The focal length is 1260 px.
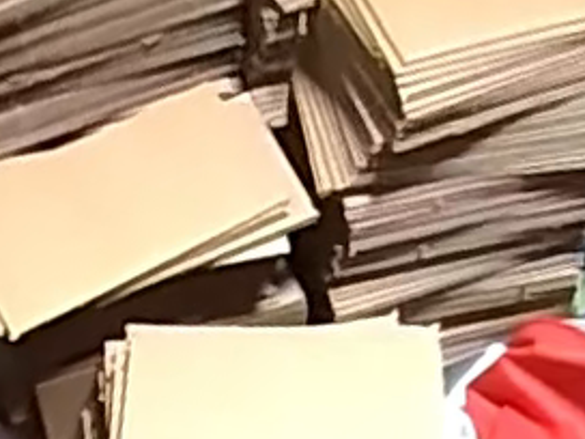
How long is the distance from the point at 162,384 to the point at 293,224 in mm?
97

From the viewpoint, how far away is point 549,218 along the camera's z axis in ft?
2.046

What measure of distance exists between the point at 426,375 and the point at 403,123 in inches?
4.80

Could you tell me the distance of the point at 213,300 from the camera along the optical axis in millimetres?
595

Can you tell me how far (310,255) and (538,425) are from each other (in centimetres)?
14.9

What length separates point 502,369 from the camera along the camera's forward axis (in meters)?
0.641

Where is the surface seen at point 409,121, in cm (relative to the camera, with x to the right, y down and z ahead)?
(5.0, -4.1, 53.7)

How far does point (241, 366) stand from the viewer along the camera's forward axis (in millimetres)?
596

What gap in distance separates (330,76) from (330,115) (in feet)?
0.062

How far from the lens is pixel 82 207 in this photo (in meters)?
0.586

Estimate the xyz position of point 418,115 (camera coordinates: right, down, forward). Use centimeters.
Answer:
(5.4, -4.4, 54.1)

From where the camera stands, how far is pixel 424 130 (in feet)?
1.792

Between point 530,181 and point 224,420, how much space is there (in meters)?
0.183

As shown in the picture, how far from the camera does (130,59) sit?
0.605 m

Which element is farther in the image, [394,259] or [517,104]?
[394,259]

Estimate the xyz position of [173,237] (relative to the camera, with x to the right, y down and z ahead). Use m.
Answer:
(-0.054, 0.008, 0.569)

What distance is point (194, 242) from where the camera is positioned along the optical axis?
572mm

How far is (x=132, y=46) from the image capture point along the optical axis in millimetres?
599

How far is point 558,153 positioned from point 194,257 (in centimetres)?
17.5

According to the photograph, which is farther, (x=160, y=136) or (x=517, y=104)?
(x=160, y=136)
